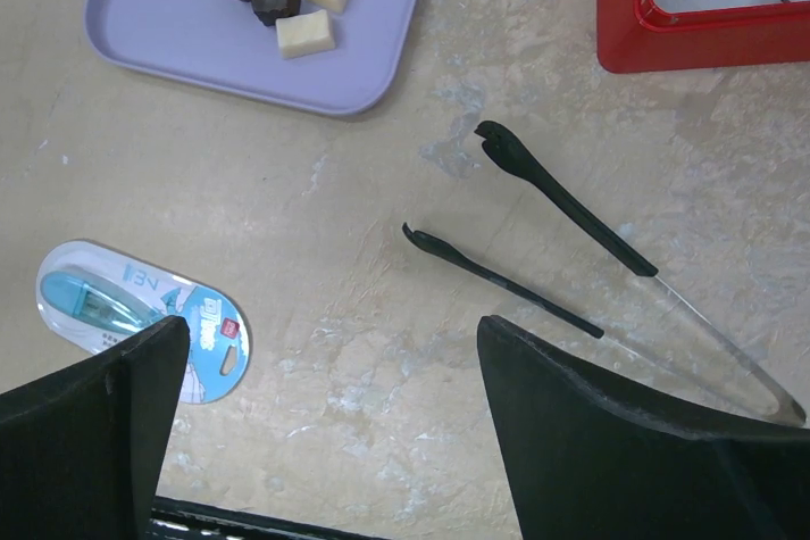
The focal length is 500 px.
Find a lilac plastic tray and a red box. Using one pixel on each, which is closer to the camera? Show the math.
Lilac plastic tray: pixel (192, 39), depth ≈ 33.1 cm
Red box: pixel (651, 39), depth ≈ 24.2 cm
Compare the depths: 24.2 < 33.1
Answer: red box
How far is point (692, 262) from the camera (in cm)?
28.1
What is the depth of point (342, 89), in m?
0.31
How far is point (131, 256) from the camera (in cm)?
34.4
